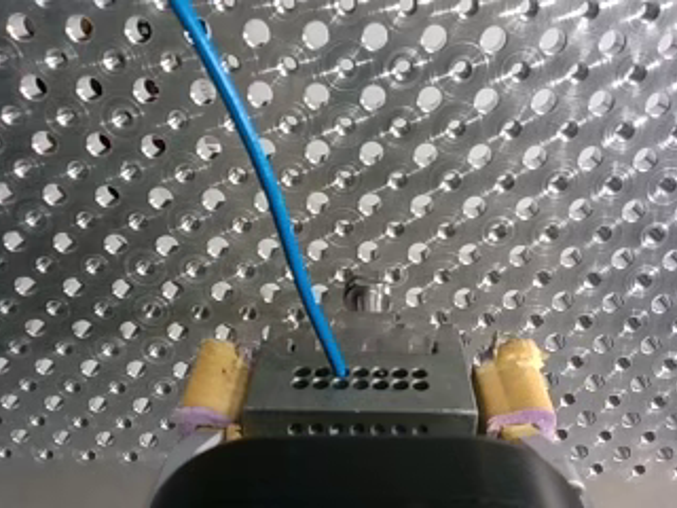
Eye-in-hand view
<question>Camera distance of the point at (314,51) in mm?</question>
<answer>219 millimetres</answer>
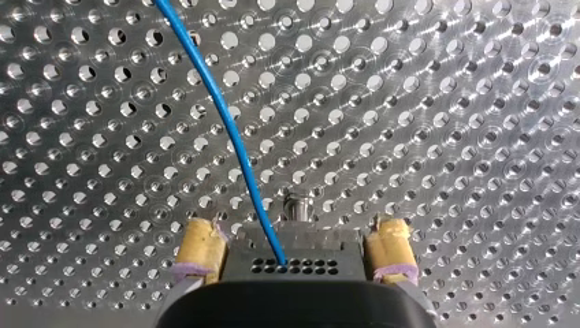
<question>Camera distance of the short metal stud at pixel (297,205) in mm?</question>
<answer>257 millimetres</answer>
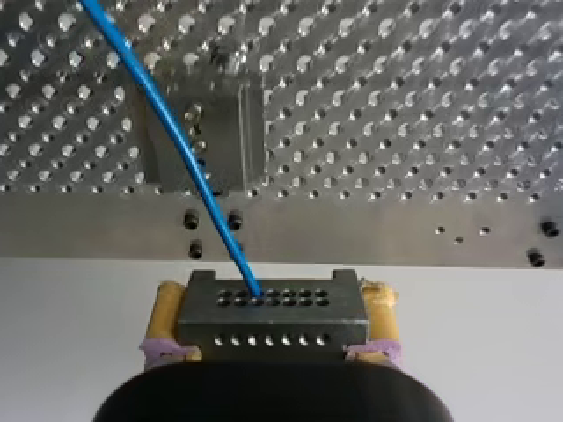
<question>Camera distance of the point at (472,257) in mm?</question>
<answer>373 millimetres</answer>
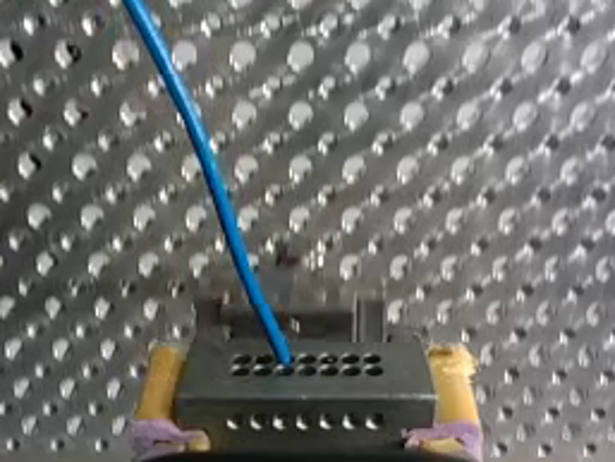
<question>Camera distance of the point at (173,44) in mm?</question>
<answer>248 millimetres</answer>
